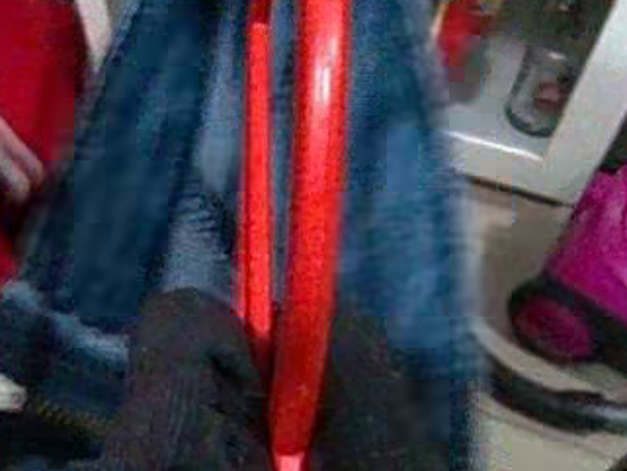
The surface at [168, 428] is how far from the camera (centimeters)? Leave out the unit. 6.2
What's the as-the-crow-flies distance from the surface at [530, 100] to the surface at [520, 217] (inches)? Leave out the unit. 6.0
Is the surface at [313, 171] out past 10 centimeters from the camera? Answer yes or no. no
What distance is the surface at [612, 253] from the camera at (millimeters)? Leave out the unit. 877
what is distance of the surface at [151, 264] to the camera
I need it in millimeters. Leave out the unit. 168
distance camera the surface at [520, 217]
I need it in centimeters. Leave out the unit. 110.4
